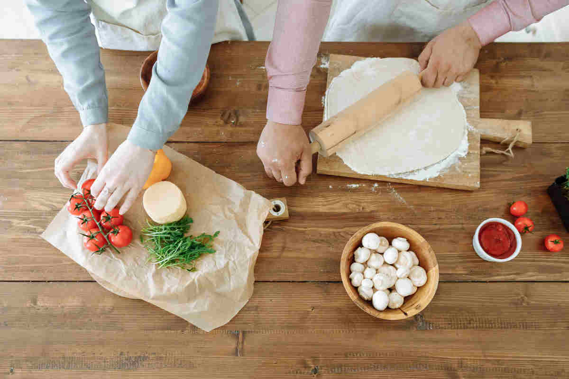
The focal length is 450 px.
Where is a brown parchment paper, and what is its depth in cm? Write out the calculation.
Pixel: (176, 283)
Edges: (41, 235), (258, 250)
Span in the image = √((258 - 41)² + (250 - 235)²) = 218 px
Physical span ≈ 34.8 cm
Depth = focal length × physical span / span in the image = 450 × 34.8 / 218 = 71.8 cm
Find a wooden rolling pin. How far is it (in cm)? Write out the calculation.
Pixel: (364, 114)
Edges: (312, 148), (420, 77)
Span in the image = √((420 - 312)² + (148 - 77)²) = 129 px
Physical span ≈ 21.8 cm
Depth = focal length × physical span / span in the image = 450 × 21.8 / 129 = 76.0 cm
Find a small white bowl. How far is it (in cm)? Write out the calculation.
Pixel: (488, 256)
Edges: (472, 245), (521, 237)
Span in the image = √((521 - 472)² + (245 - 237)²) = 50 px
Physical span ≈ 7.9 cm
Depth = focal length × physical span / span in the image = 450 × 7.9 / 50 = 71.1 cm
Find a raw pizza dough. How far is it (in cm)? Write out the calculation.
Pixel: (401, 128)
Edges: (329, 88), (457, 148)
Span in the image = √((457 - 329)² + (148 - 88)²) = 141 px
Physical span ≈ 25.2 cm
Depth = focal length × physical span / span in the image = 450 × 25.2 / 141 = 80.4 cm
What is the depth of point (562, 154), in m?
0.797
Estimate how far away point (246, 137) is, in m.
0.821
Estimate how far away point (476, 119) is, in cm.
80.5
